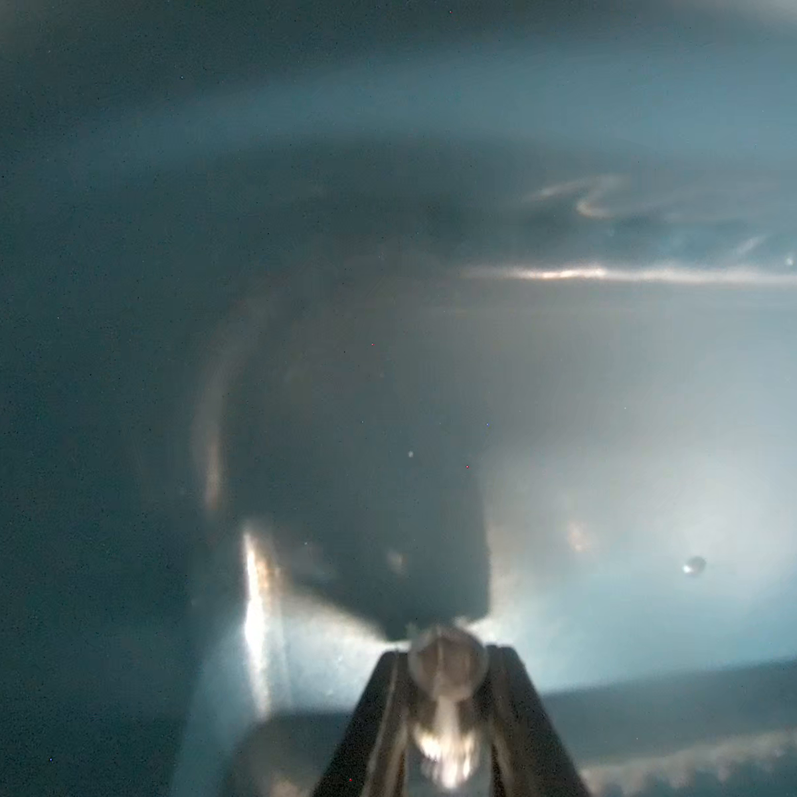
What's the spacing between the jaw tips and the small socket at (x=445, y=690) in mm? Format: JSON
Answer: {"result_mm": 14}
